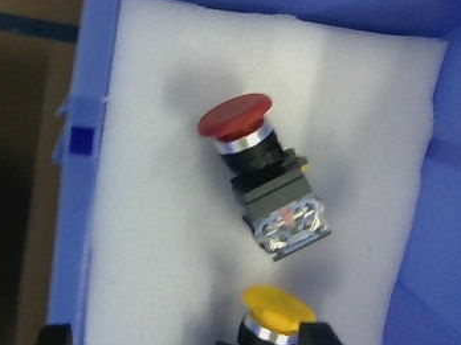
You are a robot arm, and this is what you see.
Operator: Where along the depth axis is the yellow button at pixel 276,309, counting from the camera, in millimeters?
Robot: about 312 millimeters
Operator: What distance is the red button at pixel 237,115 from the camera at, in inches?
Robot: about 11.4 inches
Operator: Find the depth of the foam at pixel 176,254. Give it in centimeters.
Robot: about 33.2 centimeters
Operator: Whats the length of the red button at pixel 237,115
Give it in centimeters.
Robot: about 3.7 centimeters
